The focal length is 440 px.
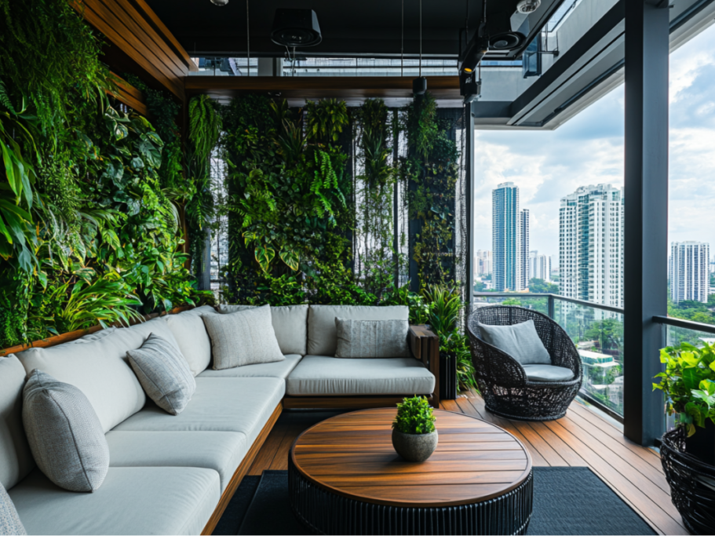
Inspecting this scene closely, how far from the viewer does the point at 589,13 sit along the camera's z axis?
3.66m

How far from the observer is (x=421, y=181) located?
4.58 m

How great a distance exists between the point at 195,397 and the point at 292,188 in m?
2.37

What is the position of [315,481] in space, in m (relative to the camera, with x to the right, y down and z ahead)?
(-0.17, 0.86, 1.76)

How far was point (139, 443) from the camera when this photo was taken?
1.98 meters

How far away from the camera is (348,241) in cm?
452

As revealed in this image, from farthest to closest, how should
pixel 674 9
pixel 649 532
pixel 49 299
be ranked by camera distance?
1. pixel 674 9
2. pixel 49 299
3. pixel 649 532

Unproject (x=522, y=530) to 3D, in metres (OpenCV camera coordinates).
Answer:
(0.66, 1.05, 1.72)

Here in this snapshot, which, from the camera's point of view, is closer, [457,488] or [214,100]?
[457,488]

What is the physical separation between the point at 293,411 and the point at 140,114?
284 centimetres

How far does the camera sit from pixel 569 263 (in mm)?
4589

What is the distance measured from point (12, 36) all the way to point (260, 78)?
2.45 m

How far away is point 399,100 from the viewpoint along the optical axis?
4424 millimetres

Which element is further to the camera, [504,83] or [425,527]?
[504,83]

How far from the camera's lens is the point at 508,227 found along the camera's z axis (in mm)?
5077

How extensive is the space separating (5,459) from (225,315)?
6.89ft

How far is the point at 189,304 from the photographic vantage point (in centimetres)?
412

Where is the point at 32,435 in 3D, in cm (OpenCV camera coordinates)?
(-114, 59, 158)

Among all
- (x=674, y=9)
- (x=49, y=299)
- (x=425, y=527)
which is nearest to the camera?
(x=425, y=527)

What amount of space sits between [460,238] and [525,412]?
1887 mm

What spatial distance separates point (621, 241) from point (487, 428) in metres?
2.39

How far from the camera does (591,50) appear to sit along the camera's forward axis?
3.51m

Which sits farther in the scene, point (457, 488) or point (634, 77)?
point (634, 77)
